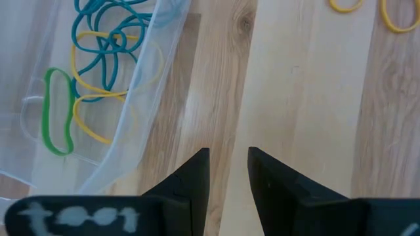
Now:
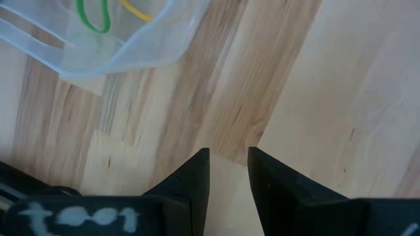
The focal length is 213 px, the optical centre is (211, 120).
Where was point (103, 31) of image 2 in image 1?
[67, 152]
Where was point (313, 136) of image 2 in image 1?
hidden
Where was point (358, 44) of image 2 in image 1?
[279, 131]
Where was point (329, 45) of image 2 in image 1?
[258, 136]
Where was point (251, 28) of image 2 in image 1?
[192, 132]
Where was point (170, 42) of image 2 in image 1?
[128, 153]
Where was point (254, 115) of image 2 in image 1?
[211, 204]
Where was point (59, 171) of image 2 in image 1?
out of view
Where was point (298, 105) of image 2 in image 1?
[247, 189]
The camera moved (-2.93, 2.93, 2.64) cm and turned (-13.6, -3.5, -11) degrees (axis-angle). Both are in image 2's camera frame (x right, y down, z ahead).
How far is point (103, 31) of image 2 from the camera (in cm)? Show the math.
Match in image 1: (67, 152)
Lens distortion: small
With the camera's turn undone = (67, 152) rotated by (13.6, 3.5, 11) degrees = (86, 75)
Shift in y = 75 - 31 = 44 px
Pixels from centre = 75 - 120 = -45 px
Depth = (focal length * move down - pixels from centre * move ahead) / shift = (213 * 2.93 - (-45) * 2.64) / 44 = (624.09 - (-118.8)) / 44 = 742.89 / 44 = 16.9 cm
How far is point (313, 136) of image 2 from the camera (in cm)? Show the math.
Match in image 1: hidden, so can't triangulate
Depth: about 14.8 cm
